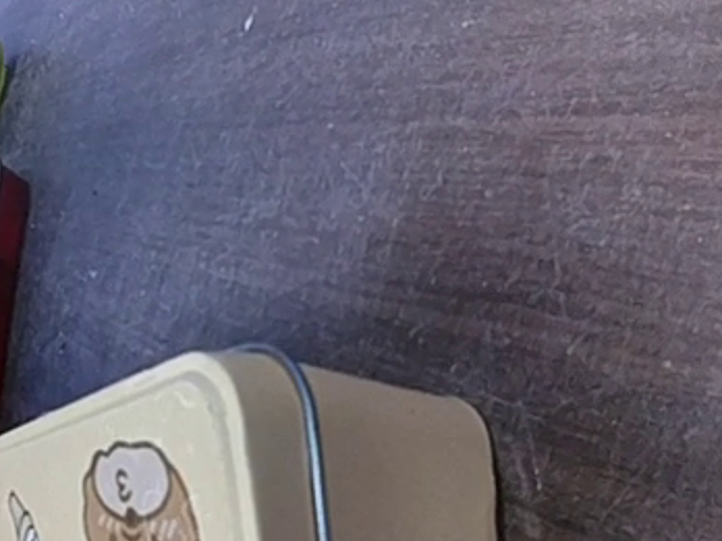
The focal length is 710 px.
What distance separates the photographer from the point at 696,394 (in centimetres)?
10.8

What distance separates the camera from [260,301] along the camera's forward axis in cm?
18.8

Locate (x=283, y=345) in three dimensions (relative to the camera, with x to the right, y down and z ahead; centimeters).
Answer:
(-2.0, 1.9, 17.7)

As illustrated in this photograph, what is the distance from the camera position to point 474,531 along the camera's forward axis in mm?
112

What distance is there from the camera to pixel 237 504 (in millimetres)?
82

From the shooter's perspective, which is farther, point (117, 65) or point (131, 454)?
point (117, 65)

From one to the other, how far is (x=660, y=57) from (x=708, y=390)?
6.4 centimetres

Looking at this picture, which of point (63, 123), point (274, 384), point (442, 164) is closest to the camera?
point (274, 384)

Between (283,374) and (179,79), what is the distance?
189 millimetres

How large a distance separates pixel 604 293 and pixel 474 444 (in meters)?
0.036

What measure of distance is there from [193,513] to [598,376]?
7.4 centimetres

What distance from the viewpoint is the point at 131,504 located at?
0.329 feet

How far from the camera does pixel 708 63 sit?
0.392ft

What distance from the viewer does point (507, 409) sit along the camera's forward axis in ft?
0.431

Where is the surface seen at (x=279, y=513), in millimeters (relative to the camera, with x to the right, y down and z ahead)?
(-10, 29, 82)

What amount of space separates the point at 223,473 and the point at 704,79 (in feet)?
0.356

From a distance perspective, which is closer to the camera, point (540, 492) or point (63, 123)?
point (540, 492)

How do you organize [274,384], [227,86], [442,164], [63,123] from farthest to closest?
1. [63,123]
2. [227,86]
3. [442,164]
4. [274,384]

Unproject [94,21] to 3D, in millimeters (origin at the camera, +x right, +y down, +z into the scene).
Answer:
(-136, -133, 336)

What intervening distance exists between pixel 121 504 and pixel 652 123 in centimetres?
11.6

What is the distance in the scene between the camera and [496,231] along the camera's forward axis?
0.144 meters

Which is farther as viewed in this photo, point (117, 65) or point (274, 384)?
point (117, 65)

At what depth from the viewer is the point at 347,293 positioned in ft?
0.550
